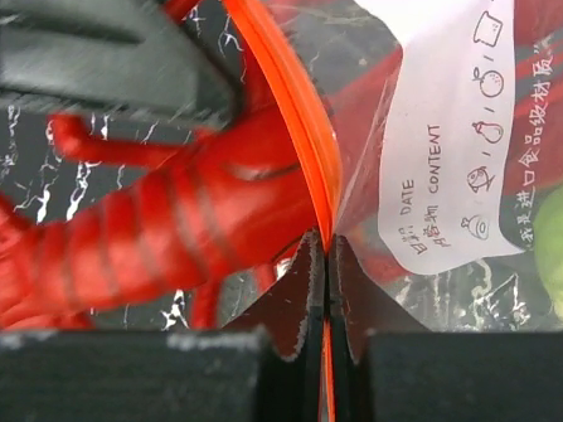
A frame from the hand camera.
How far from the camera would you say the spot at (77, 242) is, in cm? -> 17.7
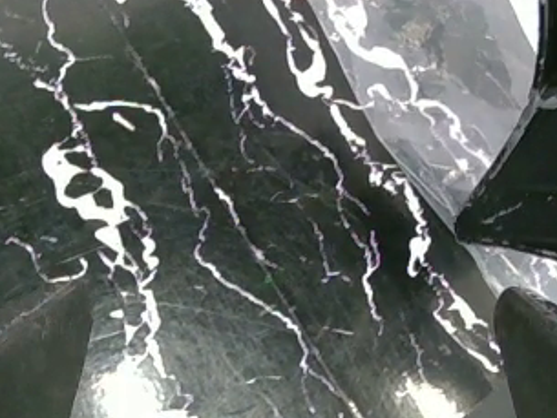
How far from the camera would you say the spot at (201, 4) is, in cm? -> 35.6
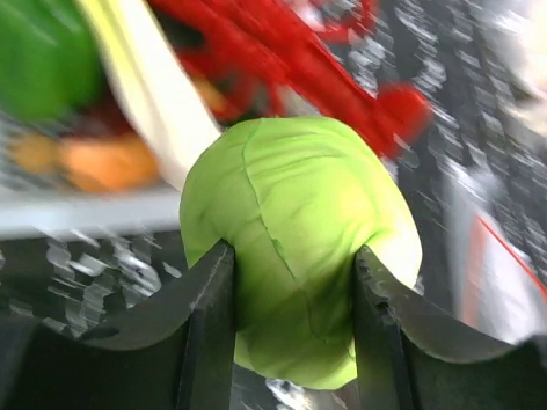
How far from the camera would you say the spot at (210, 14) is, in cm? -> 28.2
